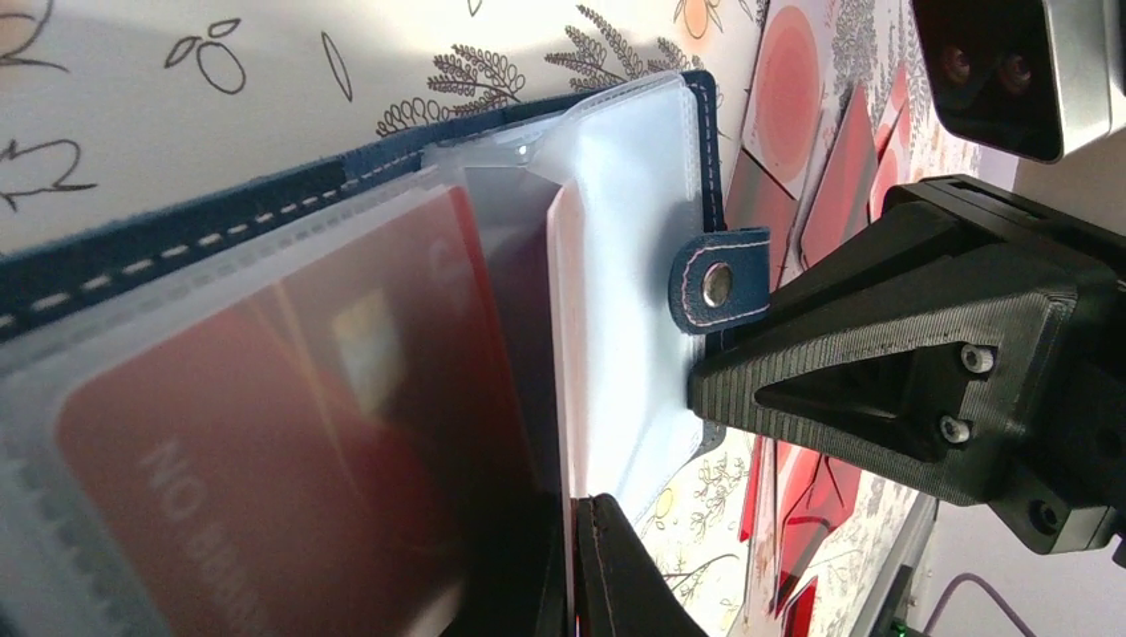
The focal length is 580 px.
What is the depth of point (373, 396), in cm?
8.0
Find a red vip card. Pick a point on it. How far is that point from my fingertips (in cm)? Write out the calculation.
Where the fingertips would meet: pixel (576, 524), depth: about 9.5 cm
Red vip card: pixel (295, 451), depth: about 7.1 cm
Forward = object depth - fingertip depth = 7.1 - 9.5 = -2.4 cm
Right of the fingertips: about -3.5 cm
Down from the fingertips: about -1.8 cm
Straight-line distance = sqrt(forward^2 + right^2 + down^2) = sqrt((-2.4)^2 + (-3.5)^2 + (-1.8)^2) = 4.6 cm
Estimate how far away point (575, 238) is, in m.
0.099
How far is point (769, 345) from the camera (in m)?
0.141
